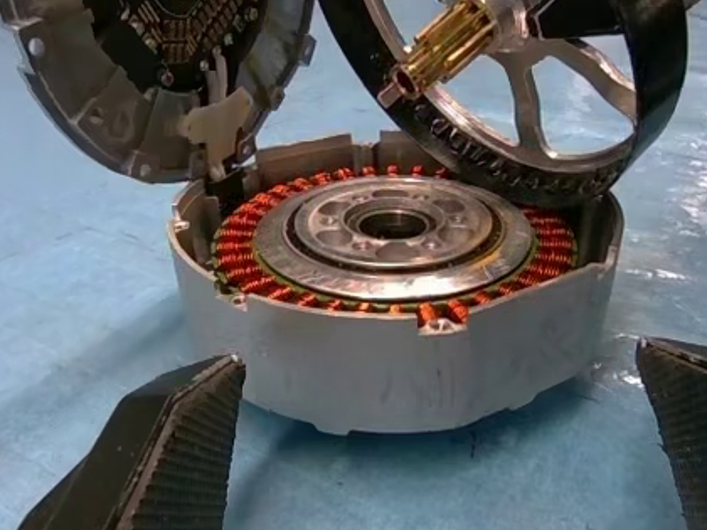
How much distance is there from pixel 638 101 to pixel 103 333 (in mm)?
116

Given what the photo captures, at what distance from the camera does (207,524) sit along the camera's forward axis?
9.0 cm

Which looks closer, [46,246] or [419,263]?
[419,263]

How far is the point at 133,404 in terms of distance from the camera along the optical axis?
83mm

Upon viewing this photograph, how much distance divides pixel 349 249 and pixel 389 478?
42mm

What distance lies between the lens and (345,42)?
137mm

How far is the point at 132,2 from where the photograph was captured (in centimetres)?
11.6

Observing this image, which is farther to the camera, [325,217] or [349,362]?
[325,217]

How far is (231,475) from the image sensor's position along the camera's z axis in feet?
0.366

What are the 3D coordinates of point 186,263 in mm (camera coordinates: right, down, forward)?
(-27, 0, 109)

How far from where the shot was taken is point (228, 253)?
0.128 metres

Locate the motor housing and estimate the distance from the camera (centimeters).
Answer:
[393,320], 9.5 centimeters

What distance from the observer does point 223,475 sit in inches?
3.88

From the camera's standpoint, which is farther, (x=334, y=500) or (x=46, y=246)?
(x=46, y=246)

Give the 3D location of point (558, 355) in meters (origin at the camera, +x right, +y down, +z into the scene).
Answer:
(0.034, 0.015, 0.110)

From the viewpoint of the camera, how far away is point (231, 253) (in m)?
0.128

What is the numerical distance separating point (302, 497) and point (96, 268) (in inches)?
3.67
